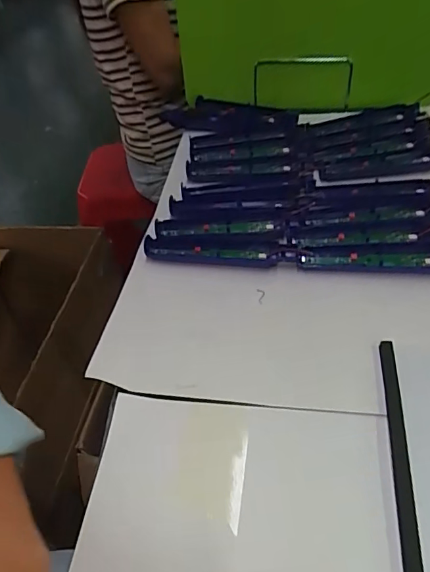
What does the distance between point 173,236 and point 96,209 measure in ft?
2.554

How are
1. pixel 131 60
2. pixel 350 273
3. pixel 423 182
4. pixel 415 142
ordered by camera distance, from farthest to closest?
pixel 131 60
pixel 415 142
pixel 423 182
pixel 350 273

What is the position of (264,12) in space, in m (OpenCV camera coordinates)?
(0.074, -0.408, 0.794)

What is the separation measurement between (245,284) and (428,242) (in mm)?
209

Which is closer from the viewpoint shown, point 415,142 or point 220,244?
point 220,244

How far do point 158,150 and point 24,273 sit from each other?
44.2 cm

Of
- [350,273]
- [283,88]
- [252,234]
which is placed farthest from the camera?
[283,88]

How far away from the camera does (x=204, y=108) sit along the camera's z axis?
823 mm

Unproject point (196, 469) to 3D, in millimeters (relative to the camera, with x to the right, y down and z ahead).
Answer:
(-18, 191, 452)

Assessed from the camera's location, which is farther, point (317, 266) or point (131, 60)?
point (131, 60)

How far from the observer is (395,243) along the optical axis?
54.4 centimetres

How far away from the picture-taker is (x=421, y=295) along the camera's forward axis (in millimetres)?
491

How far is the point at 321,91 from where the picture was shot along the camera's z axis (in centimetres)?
88.0

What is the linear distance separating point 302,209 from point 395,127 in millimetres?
269

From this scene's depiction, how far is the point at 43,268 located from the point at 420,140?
852 mm

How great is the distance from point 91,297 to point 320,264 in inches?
25.50

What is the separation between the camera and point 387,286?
502 mm

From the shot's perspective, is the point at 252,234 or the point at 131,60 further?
the point at 131,60

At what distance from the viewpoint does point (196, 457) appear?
1.474 feet

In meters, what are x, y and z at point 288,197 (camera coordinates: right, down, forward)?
(0.093, -0.106, 0.620)

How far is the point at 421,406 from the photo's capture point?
0.394 meters

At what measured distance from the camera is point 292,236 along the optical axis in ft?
1.854

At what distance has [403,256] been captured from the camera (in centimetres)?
52.9
